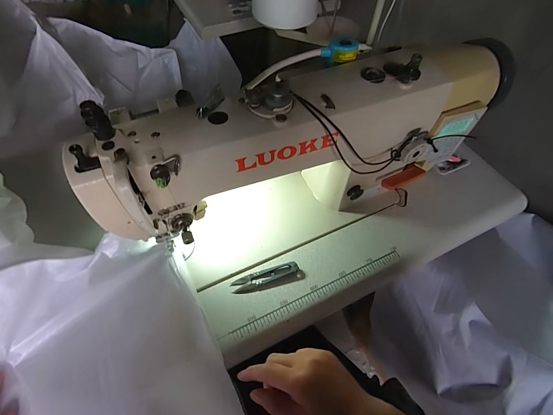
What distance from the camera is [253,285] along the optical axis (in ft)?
1.361

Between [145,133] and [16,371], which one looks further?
[16,371]

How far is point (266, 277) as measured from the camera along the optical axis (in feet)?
1.378

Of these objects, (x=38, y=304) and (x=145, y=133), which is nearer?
(x=145, y=133)

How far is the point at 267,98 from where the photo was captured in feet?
0.991

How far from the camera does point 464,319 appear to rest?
0.612m

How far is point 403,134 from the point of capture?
1.290 ft

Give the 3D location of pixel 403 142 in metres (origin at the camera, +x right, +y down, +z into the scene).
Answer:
(0.181, -0.092, 0.394)

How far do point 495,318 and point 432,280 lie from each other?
139mm

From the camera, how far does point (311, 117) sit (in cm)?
30.6

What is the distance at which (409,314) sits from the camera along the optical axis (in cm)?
63.9

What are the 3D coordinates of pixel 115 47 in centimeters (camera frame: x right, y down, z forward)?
(-67.1, -66.6, 115.3)

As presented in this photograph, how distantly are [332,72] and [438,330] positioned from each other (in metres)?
0.579

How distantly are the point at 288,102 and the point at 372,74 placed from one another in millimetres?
125

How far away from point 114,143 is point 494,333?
0.740 m

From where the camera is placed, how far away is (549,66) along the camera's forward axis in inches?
25.37

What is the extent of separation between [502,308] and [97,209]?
760 millimetres

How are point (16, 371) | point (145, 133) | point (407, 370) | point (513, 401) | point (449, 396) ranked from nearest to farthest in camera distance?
point (145, 133)
point (16, 371)
point (513, 401)
point (449, 396)
point (407, 370)

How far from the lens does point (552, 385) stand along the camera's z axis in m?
0.508

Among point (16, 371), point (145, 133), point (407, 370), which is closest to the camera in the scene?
point (145, 133)

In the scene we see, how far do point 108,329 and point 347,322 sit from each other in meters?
0.993

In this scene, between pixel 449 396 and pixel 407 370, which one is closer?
pixel 449 396

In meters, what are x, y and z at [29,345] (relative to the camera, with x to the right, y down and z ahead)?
(-0.306, 0.171, 0.343)
